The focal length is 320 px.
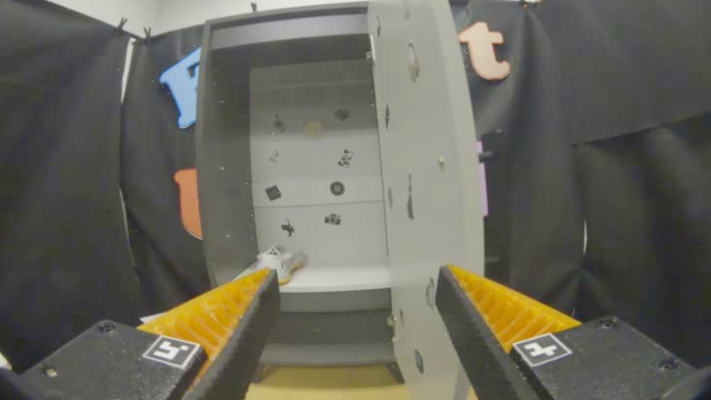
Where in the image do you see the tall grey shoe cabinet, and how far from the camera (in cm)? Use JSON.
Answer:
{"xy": [302, 182], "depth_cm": 85.4}

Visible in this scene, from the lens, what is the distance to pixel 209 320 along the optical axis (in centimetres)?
9.9

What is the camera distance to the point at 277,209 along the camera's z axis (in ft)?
2.80

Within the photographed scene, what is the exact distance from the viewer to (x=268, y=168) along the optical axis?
0.85 m

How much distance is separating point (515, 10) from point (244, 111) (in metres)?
1.21

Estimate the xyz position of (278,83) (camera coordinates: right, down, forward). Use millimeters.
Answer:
(-224, -381, 851)

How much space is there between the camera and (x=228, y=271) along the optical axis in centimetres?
63.7

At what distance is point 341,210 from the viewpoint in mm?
854

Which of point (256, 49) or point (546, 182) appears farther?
point (546, 182)

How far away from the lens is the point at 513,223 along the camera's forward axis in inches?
42.98

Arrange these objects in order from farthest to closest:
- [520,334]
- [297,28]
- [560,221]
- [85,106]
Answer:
1. [560,221]
2. [85,106]
3. [297,28]
4. [520,334]

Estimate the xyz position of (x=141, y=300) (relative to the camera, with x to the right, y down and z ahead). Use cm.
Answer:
(-78.0, 46.4, 95.5)

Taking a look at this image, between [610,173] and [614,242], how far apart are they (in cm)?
28.3

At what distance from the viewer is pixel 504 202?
1093 mm

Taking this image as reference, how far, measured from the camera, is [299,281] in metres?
0.65

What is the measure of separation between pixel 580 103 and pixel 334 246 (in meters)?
1.05

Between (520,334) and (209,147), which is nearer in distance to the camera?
(520,334)

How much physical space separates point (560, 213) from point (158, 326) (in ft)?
4.19
